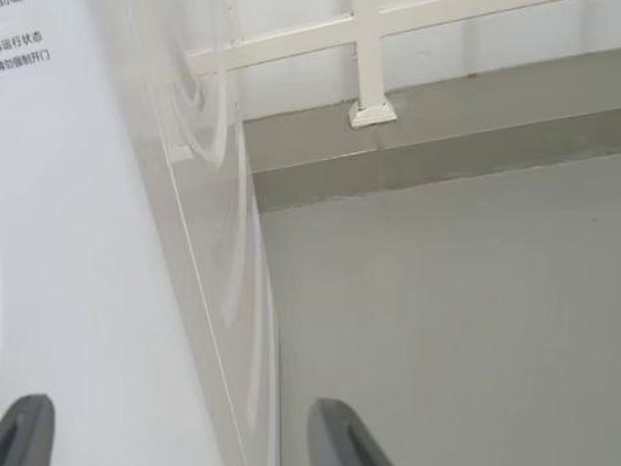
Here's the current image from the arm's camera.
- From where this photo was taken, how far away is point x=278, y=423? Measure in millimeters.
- Approximately 603 mm.
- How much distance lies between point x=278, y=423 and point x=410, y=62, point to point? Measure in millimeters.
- ~605 mm
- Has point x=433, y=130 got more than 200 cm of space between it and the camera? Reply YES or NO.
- NO
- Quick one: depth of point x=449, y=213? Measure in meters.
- 0.908 m.
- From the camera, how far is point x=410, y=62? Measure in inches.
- Around 39.6 in.
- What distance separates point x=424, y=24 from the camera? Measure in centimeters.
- About 91.1 cm from the camera.
